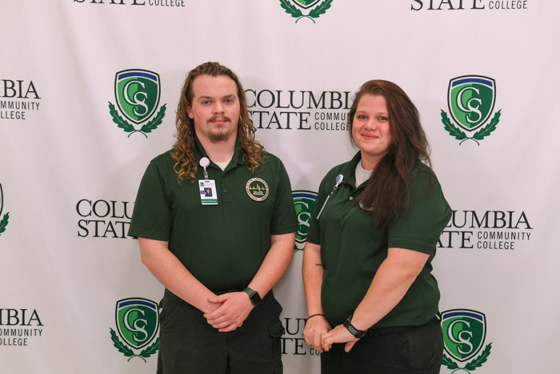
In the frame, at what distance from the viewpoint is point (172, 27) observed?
2062 millimetres

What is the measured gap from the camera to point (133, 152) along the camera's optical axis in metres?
2.12

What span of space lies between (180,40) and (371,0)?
0.94 meters

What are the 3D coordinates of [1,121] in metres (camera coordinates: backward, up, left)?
(-2.11, 0.33, 1.38)

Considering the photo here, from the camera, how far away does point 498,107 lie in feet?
6.72

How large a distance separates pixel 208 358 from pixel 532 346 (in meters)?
1.60

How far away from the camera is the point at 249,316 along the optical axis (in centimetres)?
173

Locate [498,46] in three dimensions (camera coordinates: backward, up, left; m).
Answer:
(-2.02, 0.66, -1.04)

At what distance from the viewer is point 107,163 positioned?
2.12 metres

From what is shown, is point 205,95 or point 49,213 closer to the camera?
point 205,95

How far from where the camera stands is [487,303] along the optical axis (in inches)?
83.0

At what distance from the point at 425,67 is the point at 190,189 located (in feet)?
4.12

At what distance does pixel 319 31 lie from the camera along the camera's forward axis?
2.05 metres

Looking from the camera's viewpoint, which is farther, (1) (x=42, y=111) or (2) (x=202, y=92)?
(1) (x=42, y=111)

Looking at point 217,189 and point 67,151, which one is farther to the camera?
point 67,151

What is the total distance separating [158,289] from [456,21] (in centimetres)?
196

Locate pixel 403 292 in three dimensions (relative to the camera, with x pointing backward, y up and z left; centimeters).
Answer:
(-142, -35, -41)

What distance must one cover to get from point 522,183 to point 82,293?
2246 mm

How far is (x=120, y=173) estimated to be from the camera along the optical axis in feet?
6.98

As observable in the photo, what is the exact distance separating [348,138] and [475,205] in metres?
0.70

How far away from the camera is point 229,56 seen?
2078 mm
